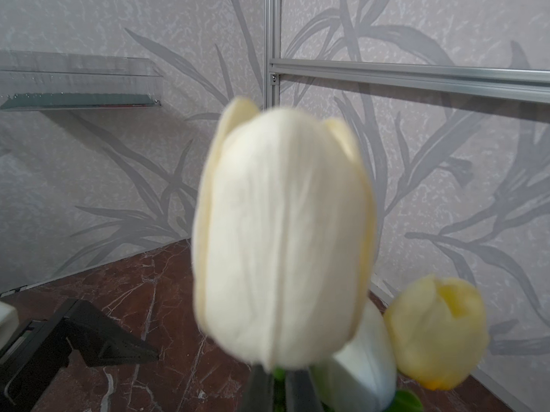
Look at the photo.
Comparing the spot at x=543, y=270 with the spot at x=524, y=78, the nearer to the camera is the spot at x=524, y=78.
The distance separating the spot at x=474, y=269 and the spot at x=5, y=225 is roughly 893 millimetres.
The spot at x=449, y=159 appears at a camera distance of 400 millimetres.
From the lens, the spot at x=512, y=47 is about 311 millimetres away.
